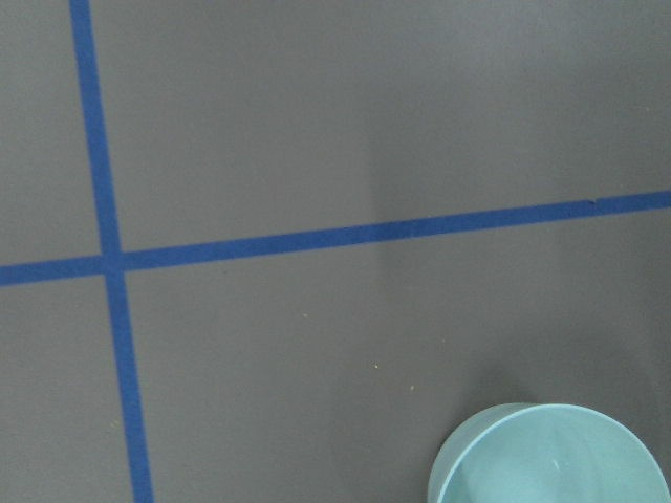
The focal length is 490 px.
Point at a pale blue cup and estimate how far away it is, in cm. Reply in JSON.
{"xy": [520, 453], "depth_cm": 27.3}
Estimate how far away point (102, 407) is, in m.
0.251
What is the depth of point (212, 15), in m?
0.260
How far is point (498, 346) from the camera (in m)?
0.275
